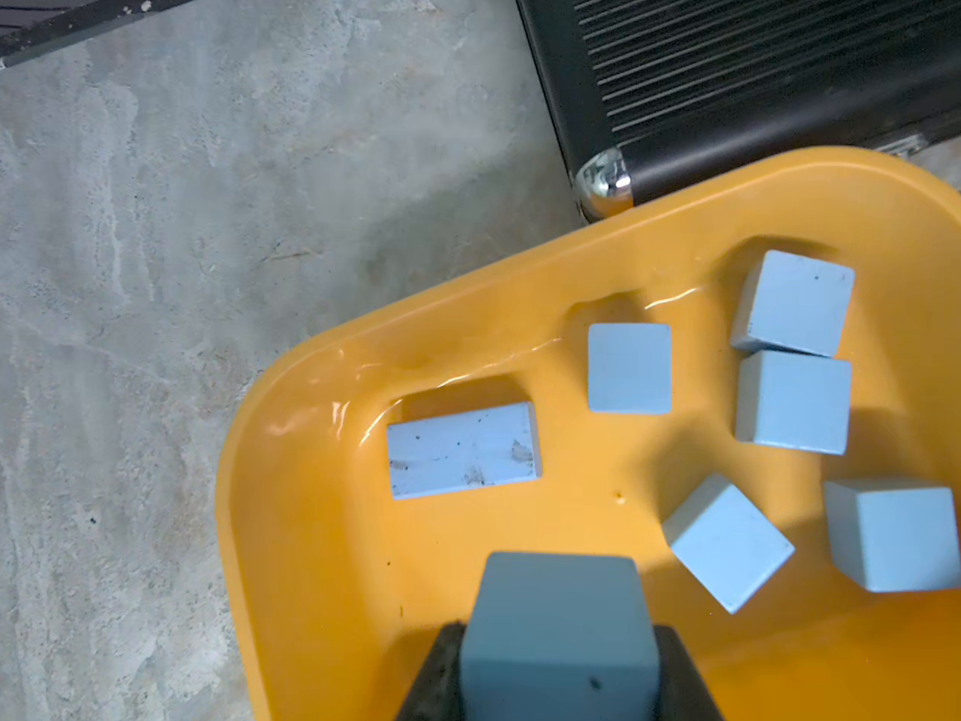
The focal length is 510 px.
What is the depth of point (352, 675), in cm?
19.2
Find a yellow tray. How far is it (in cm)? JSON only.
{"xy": [937, 692], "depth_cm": 15.0}
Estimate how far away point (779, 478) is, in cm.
19.8
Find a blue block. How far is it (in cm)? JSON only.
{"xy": [557, 649], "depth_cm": 7.9}
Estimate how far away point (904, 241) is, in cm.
15.9
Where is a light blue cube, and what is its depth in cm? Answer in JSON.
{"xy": [892, 518], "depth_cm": 16.5}
